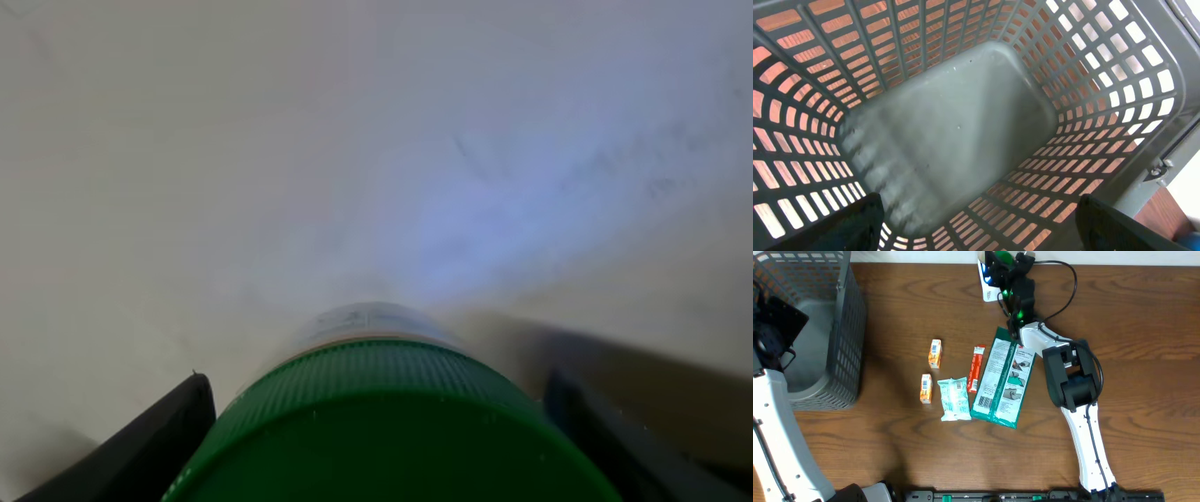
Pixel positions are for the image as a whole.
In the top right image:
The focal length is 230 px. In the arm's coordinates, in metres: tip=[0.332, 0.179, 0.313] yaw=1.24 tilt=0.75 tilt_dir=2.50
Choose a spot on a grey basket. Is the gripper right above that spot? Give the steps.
Grey basket: at (1088, 104)
Going straight down, the gripper lands at: (927, 189)
Gap right in the picture ≈ 0.221 m
Gap up in the picture ≈ 0.127 m
Picture right, in the arm's axes = (cos(yaw), sin(yaw)) = (cos(1.24), sin(1.24)) = (0.325, 0.946)
Picture up, in the arm's axes = (-sin(yaw), cos(yaw)) = (-0.946, 0.325)
Move = gap right × picture right + gap up × picture up = 0.221 × (0.325, 0.946) + 0.127 × (-0.946, 0.325) = (-0.048, 0.250) m
Goal = tip + move = (0.332, 0.179) + (-0.048, 0.250) = (0.284, 0.429) m
Length of the move = √((-0.048)² + 0.250²) = 0.255 m
Lined up (within 0.02 m)? 0.255 ≥ 0.02, so no
